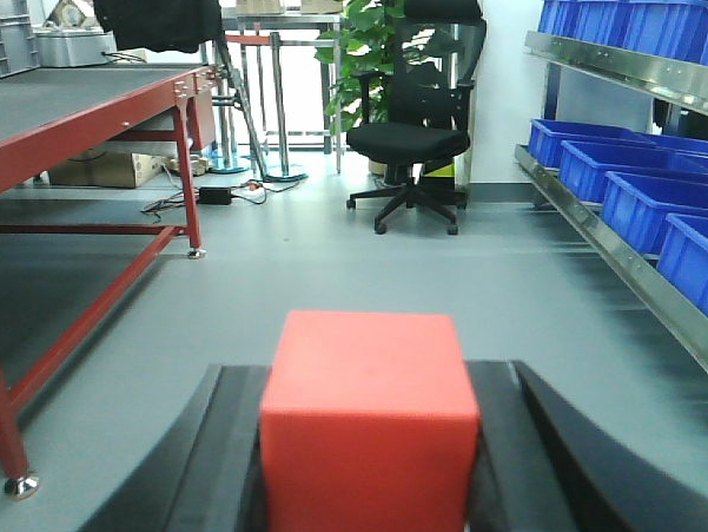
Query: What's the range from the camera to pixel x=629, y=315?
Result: Close to 2073mm.
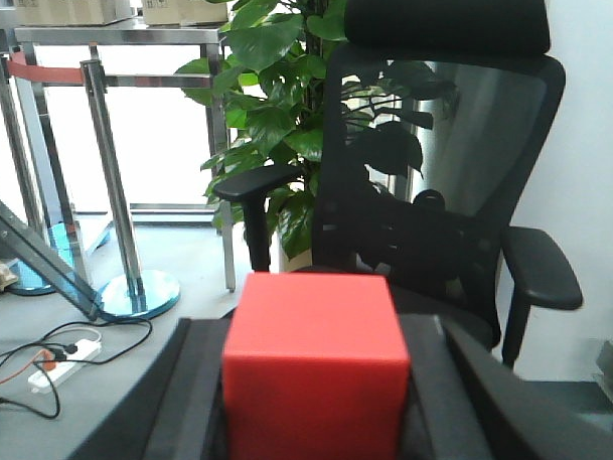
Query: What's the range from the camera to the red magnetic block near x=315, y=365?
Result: Close to 81mm.
